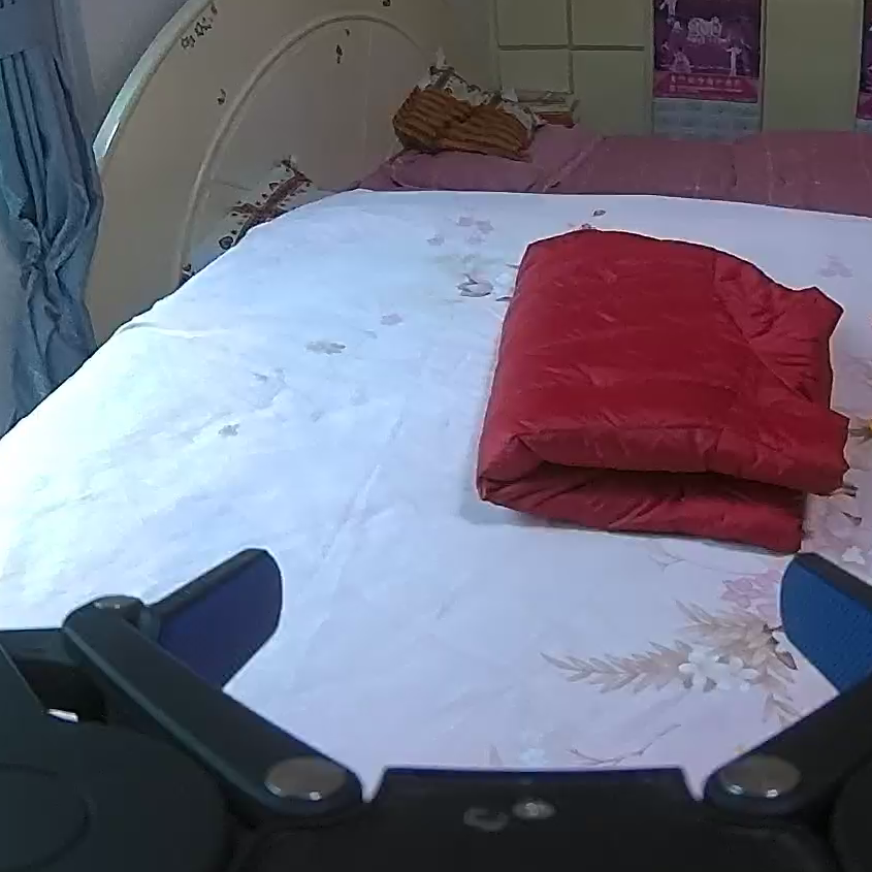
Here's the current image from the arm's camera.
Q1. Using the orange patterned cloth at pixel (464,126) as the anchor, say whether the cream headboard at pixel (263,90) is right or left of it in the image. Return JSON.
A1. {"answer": "left"}

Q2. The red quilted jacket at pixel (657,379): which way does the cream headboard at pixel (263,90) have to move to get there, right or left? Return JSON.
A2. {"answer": "right"}

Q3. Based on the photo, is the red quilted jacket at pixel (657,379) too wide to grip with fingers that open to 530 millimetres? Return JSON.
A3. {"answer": false}

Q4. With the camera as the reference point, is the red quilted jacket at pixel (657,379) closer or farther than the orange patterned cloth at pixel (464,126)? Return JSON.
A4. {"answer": "closer"}

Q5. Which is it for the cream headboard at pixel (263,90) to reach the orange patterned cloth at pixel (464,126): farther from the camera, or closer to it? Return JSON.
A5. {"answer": "farther"}

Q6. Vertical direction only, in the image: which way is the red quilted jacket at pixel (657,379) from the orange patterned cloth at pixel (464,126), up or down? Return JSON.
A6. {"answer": "down"}

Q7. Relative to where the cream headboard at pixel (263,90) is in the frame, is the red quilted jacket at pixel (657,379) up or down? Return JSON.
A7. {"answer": "down"}

